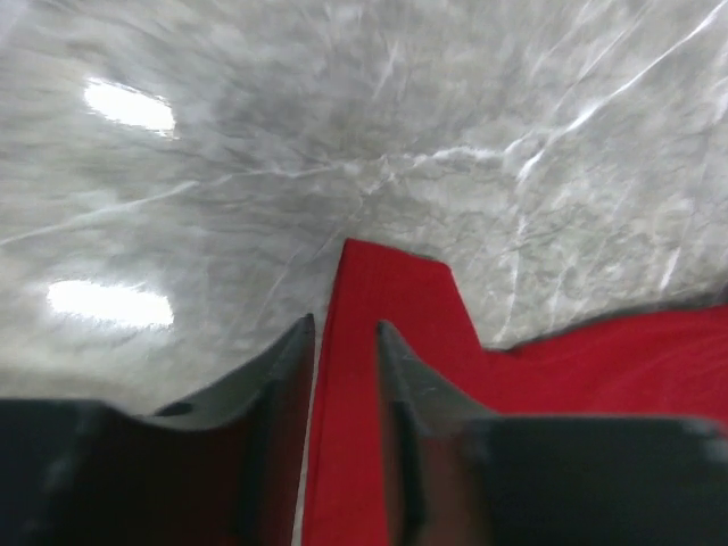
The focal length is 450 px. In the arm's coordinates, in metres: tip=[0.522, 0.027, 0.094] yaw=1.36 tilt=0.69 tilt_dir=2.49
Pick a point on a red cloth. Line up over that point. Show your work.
Red cloth: pixel (661, 363)
Going straight down, the gripper lands at: (299, 272)
Offset right in the picture ≈ 0.260 m
Offset up in the picture ≈ -0.087 m
Picture right, in the arm's axes = (cos(yaw), sin(yaw)) = (cos(1.36), sin(1.36)) = (0.209, 0.978)
Picture up, in the arm's axes = (-sin(yaw), cos(yaw)) = (-0.978, 0.209)
Move = offset right × picture right + offset up × picture up = 0.260 × (0.209, 0.978) + (-0.087) × (-0.978, 0.209) = (0.139, 0.236) m
New position = tip + move = (0.522, 0.027) + (0.139, 0.236) = (0.661, 0.263) m
Length of the move = √(0.139² + 0.236²) = 0.274 m
Already lined up (within 0.02 m)? 0.274 ≥ 0.02, so no
